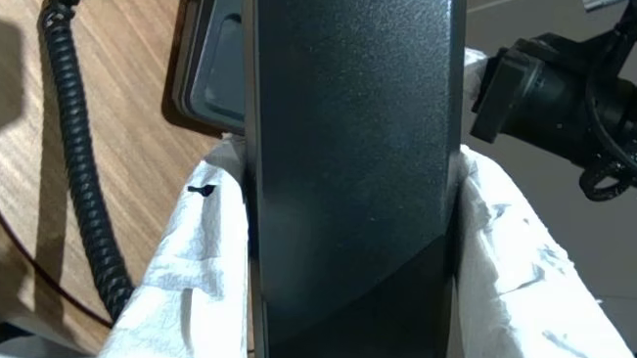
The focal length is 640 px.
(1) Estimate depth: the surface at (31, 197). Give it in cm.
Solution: About 32.2cm.
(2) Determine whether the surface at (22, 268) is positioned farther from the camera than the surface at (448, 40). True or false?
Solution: True.
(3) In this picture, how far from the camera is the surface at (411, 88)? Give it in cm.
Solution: About 11.8cm.
